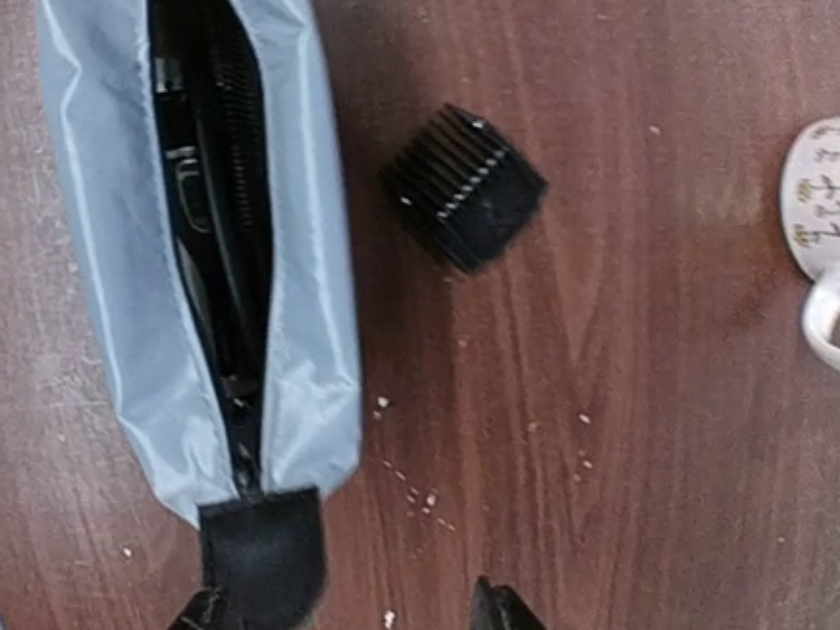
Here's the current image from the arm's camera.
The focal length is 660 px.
Pushing a blind up over this picture from the bottom, which disappears first: the thin black comb or the grey pouch?
the thin black comb

Is it false that the grey pouch sits left of the photo's centre?
no

A lid slides in horizontally and hides the thin black comb only after hiding the grey pouch. From which side of the image does it enter: left or right?
left

With only the camera's flash as light, would the thin black comb receive less flash light than the grey pouch?
yes

Which way, left or right, would I slide the gripper in a photo edit to move it away from the thin black comb?
left

Stretching a string straight from the camera to each, which of the thin black comb or the grey pouch needs less string?
the grey pouch

